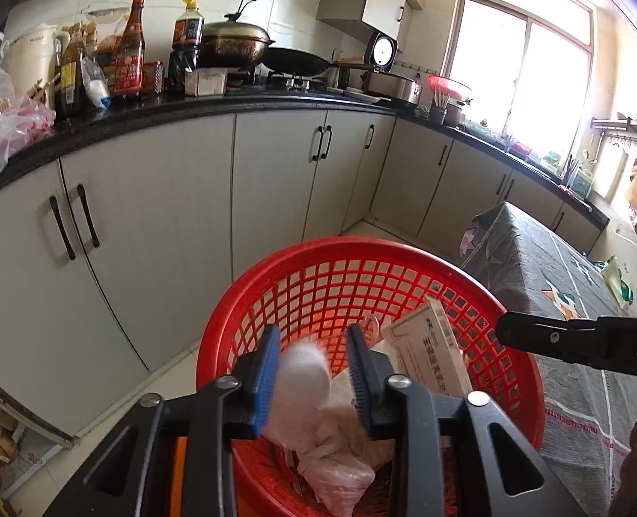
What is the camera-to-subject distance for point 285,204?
34.75 inches

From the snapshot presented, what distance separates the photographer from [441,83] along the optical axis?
1.337 meters

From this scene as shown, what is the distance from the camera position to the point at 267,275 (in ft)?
0.517

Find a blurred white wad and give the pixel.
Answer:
[305,376]

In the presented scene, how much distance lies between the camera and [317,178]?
0.967 metres

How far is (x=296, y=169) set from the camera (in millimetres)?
832

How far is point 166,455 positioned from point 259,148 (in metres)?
0.689

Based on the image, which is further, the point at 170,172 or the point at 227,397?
the point at 170,172

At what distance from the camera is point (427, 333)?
0.172 m

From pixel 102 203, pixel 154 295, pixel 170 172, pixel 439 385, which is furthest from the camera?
pixel 154 295

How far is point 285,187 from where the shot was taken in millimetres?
831

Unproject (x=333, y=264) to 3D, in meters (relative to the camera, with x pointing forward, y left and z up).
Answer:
(0.197, -0.011, -0.005)

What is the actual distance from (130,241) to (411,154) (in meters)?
1.452

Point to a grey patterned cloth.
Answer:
(573,278)

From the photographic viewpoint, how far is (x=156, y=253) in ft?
1.694

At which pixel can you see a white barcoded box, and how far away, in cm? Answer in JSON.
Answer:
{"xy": [427, 351], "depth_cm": 16.6}

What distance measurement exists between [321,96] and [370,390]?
923mm

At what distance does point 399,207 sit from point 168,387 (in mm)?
1547

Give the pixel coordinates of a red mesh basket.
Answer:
[358, 252]

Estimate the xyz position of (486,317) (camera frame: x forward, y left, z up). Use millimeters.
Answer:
(171, -131, -46)

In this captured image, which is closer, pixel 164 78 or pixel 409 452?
pixel 409 452
